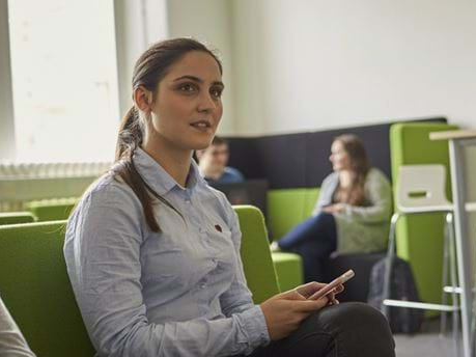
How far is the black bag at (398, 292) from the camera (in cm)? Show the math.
Edges: (384, 255), (405, 334)
Physical span ≈ 42.3 cm
Apparent span = √((405 − 384)² + (334 − 255)²) = 82 px
Focal length ≈ 900 px
Distance from the camera = focal length × physical span / apparent span = 900 × 42.3 / 82 = 464.3 cm
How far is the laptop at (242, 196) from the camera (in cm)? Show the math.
Edges: (209, 183), (268, 183)
Physical span ≈ 34.6 cm
Apparent span = 268 − 209 = 59 px
Distance from the camera = focal length × physical span / apparent span = 900 × 34.6 / 59 = 527.8 cm
